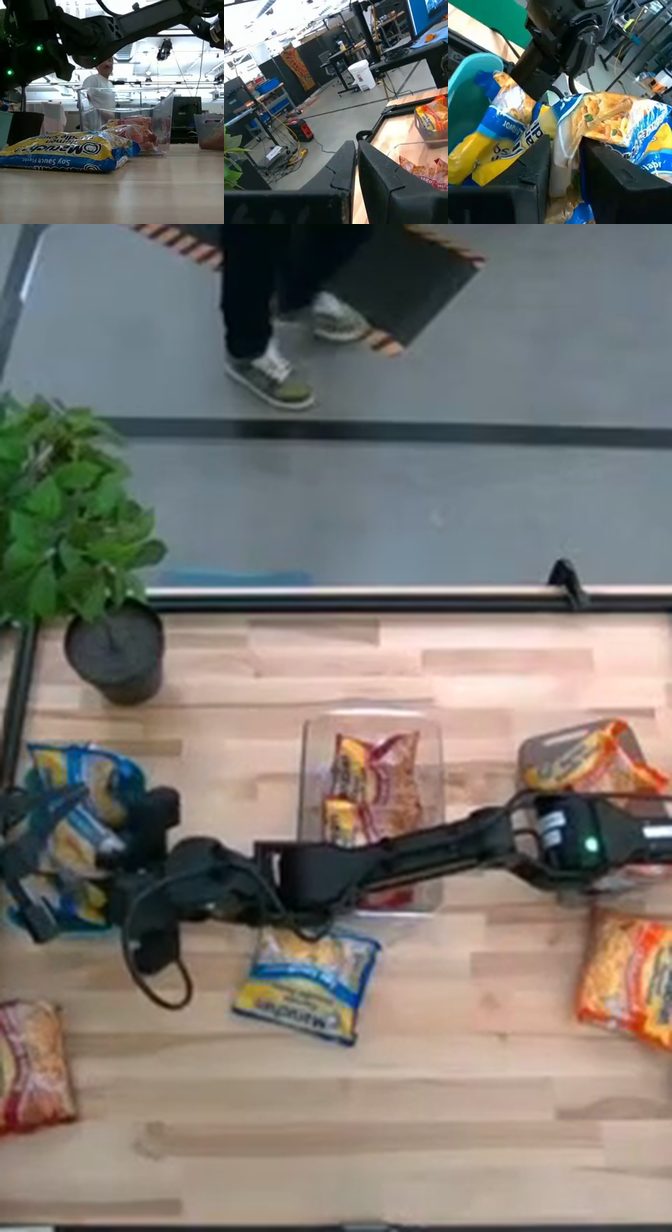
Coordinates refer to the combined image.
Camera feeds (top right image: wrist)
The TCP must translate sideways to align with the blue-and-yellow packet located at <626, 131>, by 28 millimetres to the right.
